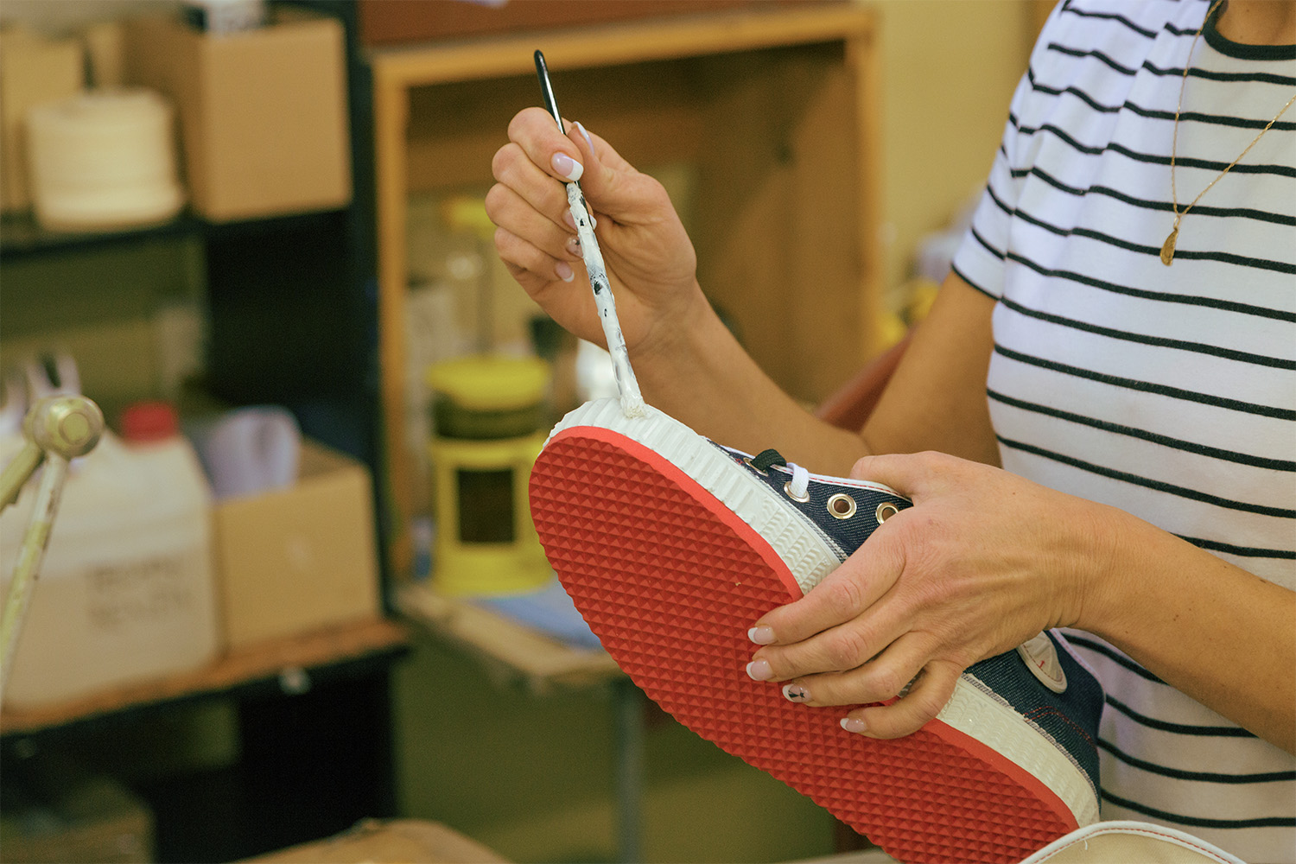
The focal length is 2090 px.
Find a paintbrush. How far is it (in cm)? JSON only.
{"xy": [595, 269], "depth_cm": 88.0}
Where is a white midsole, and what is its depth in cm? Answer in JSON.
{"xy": [818, 566], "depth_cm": 85.4}
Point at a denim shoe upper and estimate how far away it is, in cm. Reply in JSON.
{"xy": [989, 672], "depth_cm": 88.6}
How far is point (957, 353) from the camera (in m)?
1.059
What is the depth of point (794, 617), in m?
0.842
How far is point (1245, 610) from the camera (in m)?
0.903
